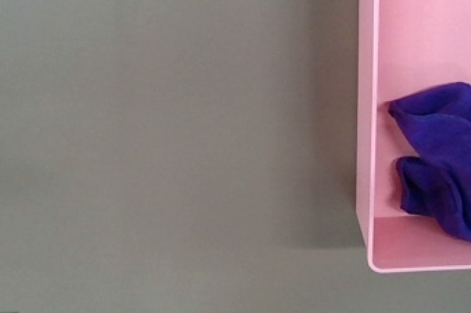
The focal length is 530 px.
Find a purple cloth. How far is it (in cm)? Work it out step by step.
Position in the image: (448, 187)
Edges: (442, 87), (461, 239)
Size in the image = sqrt((461 - 442)^2 + (239 - 87)^2) = 153 px
Physical size ≈ 15.8 cm
Distance = focal length * physical size / size in the image = 530 * 15.8 / 153 = 54.7 cm
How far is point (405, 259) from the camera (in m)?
0.523
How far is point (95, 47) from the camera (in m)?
0.559
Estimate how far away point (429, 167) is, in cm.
56.2
